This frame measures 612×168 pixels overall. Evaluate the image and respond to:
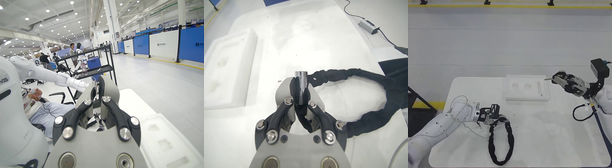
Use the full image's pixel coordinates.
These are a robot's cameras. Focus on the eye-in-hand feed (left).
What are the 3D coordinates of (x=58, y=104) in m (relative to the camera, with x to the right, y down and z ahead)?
(-0.500, 0.307, 0.925)

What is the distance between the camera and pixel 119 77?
8.307ft

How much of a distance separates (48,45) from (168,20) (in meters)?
8.271

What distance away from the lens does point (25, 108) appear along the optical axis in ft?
2.259

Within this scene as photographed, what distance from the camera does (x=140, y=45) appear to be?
13.350ft

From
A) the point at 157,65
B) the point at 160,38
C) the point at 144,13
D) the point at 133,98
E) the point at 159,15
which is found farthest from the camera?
the point at 144,13

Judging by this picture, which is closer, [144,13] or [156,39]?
[156,39]

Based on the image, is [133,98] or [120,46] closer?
[133,98]

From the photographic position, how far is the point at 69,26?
5892 mm

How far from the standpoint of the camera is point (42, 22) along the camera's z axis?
14.524 feet

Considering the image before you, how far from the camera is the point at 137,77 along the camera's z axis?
7.278ft

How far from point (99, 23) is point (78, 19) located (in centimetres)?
162.9

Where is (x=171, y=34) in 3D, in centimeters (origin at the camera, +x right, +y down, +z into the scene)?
(261.2, -163.5, 249.1)

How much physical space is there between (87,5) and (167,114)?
6.205 meters

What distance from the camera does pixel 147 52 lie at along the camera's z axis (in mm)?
3786

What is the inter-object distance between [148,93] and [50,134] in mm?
1704

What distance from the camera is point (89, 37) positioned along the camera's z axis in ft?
20.825
